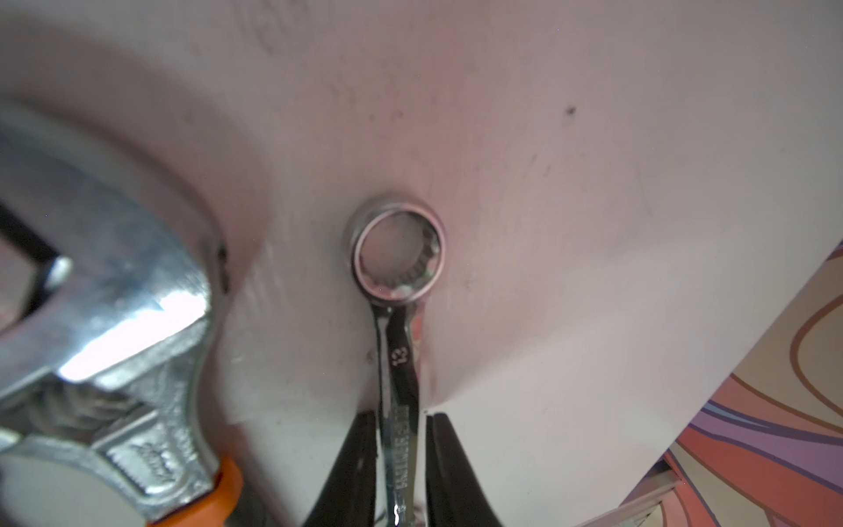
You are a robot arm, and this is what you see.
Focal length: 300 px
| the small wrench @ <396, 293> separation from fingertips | 5.1 centimetres |
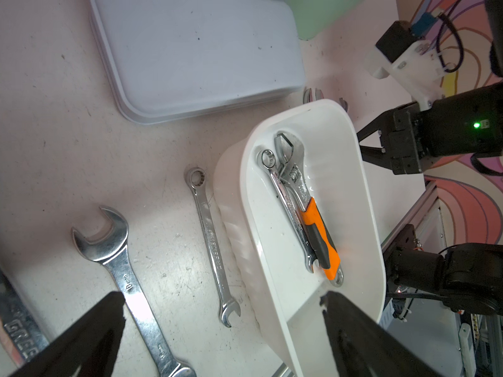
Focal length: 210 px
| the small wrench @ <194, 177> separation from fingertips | 11.8 centimetres |
